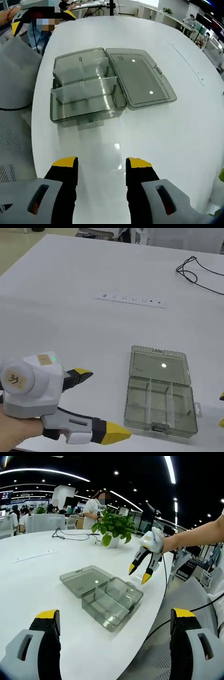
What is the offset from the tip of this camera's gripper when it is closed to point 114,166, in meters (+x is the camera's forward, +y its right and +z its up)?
(0.022, 0.015, -0.026)

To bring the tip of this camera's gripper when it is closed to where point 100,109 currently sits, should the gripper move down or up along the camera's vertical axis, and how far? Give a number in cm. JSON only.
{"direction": "up", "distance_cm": 6.9}

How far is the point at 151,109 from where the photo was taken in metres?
0.191

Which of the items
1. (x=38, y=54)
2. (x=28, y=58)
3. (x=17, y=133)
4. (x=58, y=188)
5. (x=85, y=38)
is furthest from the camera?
(x=85, y=38)

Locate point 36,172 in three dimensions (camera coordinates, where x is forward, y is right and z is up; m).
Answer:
(0.122, -0.142, -0.118)

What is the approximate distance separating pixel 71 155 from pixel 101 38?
1.225ft

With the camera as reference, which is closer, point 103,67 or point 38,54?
point 103,67

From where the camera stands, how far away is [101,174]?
0.138 metres

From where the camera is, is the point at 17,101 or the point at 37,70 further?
the point at 37,70

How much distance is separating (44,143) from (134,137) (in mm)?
168

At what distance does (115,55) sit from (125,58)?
1.05 inches

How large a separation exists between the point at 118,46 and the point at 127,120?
24.8 centimetres

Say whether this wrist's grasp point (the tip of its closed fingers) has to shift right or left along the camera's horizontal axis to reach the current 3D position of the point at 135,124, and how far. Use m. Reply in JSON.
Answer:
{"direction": "right", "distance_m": 0.052}

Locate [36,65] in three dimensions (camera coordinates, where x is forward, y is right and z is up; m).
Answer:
(0.222, -0.238, 0.152)

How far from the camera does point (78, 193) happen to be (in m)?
0.120

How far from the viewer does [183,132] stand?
17.8 centimetres

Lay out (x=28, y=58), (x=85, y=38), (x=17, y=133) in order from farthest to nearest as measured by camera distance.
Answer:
(x=85, y=38)
(x=28, y=58)
(x=17, y=133)

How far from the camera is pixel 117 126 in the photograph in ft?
0.567

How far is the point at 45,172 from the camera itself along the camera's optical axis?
125 mm

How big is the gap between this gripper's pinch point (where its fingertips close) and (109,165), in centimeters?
3.2

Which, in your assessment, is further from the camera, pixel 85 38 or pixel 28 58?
pixel 85 38

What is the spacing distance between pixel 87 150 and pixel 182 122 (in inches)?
8.32

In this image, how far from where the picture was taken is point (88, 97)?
18.9 cm

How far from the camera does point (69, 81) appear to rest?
201 millimetres

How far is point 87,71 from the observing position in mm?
191

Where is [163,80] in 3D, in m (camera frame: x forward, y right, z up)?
(0.192, 0.117, 0.071)

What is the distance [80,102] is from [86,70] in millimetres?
69
